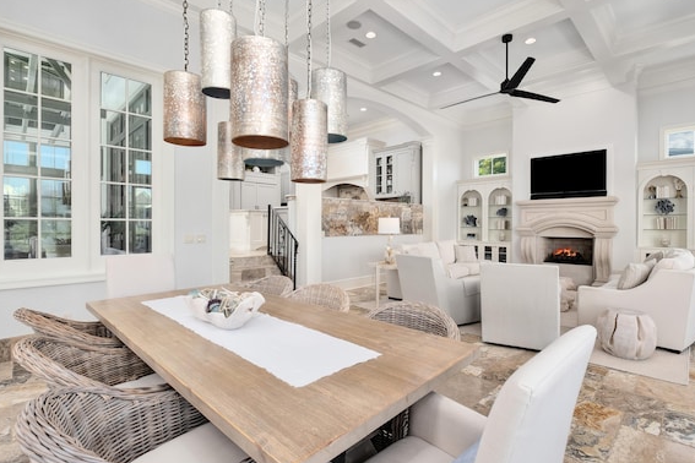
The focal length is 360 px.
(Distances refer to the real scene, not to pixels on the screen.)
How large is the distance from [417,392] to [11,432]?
2365mm

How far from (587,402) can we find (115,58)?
4701 millimetres

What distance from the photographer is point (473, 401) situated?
2325mm

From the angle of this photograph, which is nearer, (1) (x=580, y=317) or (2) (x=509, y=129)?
(1) (x=580, y=317)

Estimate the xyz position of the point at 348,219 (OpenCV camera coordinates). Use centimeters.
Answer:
(3, -21, 633)

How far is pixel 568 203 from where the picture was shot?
6.13m

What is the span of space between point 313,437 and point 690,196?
684cm

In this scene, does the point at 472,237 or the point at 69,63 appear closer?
the point at 69,63

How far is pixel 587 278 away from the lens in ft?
20.0

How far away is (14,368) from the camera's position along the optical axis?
2865 mm

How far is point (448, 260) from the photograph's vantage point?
5463 mm

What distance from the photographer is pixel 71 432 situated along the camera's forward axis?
98cm

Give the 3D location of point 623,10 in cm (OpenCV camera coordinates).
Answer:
(328, -263, 411)

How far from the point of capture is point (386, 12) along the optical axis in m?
3.87

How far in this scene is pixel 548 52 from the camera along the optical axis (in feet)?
16.9

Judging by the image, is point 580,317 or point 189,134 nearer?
point 189,134

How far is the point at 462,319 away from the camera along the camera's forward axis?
4053mm

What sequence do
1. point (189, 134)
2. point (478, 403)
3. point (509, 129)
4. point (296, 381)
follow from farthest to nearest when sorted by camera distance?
point (509, 129) → point (478, 403) → point (189, 134) → point (296, 381)

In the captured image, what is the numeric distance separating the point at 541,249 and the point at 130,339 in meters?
6.78

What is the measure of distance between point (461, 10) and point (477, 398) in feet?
13.8

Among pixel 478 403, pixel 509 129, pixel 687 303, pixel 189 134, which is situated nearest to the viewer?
pixel 189 134

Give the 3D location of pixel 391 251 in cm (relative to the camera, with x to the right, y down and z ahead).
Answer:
(69, 31, 550)

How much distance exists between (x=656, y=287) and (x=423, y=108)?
505cm
